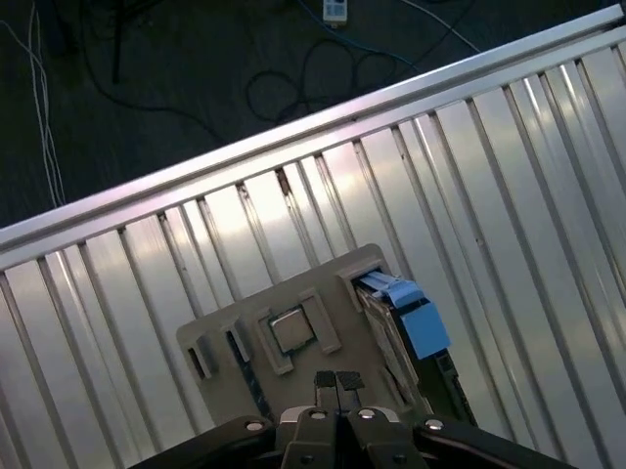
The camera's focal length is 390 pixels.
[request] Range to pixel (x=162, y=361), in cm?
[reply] Approximately 36.5 centimeters.
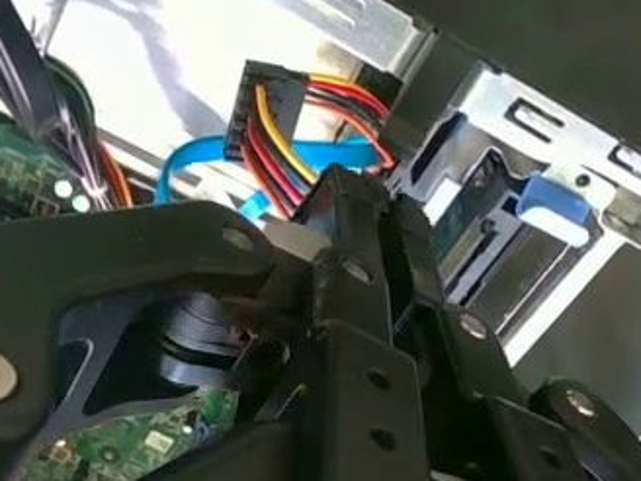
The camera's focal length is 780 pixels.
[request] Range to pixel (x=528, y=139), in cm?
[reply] Approximately 16.0 centimeters.
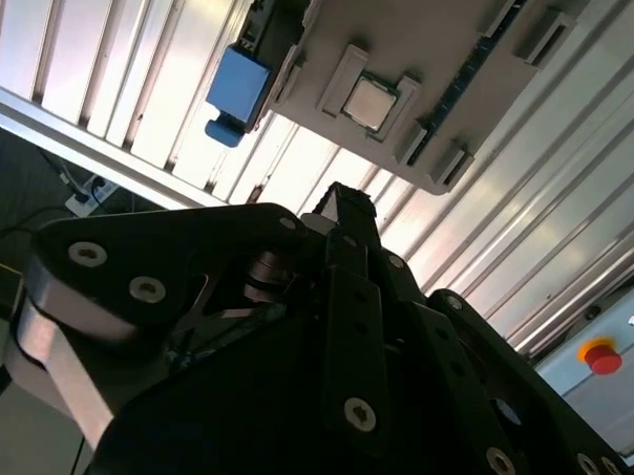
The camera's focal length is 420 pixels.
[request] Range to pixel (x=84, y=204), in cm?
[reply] Approximately 132.1 centimeters.
